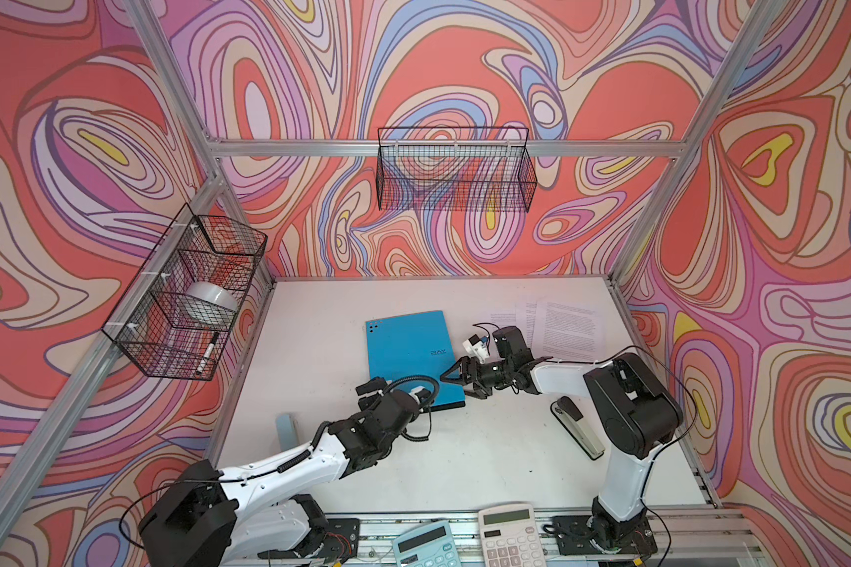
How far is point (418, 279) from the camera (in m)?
1.28
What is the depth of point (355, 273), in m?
1.27
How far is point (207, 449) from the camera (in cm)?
91.2
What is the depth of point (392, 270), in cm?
126.0
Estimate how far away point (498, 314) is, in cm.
113.9
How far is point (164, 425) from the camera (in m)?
0.78
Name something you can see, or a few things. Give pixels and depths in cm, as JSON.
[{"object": "white tape roll", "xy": [218, 294], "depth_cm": 75.6}]
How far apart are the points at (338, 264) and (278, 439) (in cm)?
61.2
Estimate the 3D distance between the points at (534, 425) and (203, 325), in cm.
79.5
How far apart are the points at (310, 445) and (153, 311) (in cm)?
43.7
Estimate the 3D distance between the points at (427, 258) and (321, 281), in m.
0.38
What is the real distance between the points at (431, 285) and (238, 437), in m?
0.73
